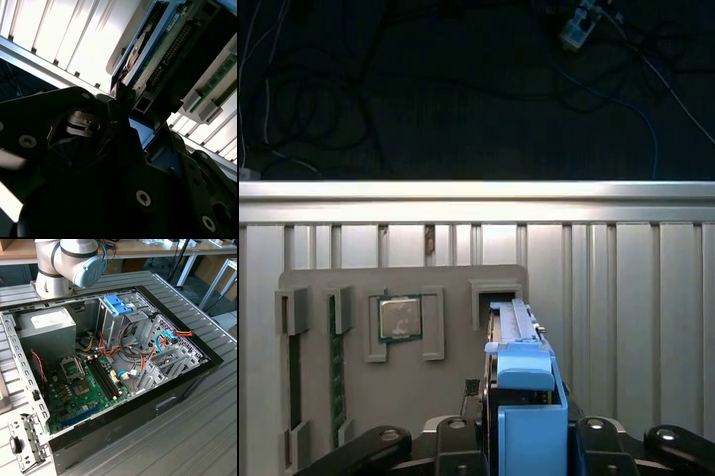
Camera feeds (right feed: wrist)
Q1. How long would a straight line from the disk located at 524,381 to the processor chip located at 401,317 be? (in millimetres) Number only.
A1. 223

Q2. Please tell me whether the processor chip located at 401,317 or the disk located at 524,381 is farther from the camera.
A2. processor chip

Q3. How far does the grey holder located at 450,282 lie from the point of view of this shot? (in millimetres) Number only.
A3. 331

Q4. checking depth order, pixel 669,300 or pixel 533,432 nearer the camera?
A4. pixel 533,432

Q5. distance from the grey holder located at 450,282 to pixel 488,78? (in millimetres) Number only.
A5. 967

